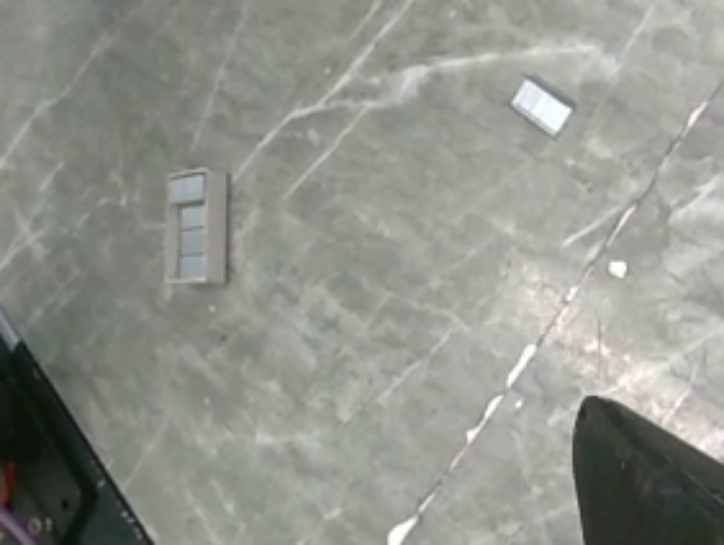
- The spot at pixel 245,201 — depth (cm)? Answer in JSON.
- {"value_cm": 47.5}
- How far is the spot at pixel 430,343 from where the picture was taken (cm)? Answer in JSON.
- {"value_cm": 40.0}
- Taking depth into account, what's the distance between the spot at pixel 404,168 and the spot at pixel 406,358 (cm)? Answer in JSON.
- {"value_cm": 7.7}
- Say how far the spot at pixel 430,343 is from the spot at pixel 373,515. I need it in cm. Answer in JSON.
- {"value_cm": 7.6}
- Along the viewing direction, how far away is the spot at pixel 594,296 (cm)? Answer in JSON.
- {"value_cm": 35.6}
- depth from camera for the spot at pixel 222,381
I need it in cm. Answer in JSON.
- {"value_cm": 47.7}
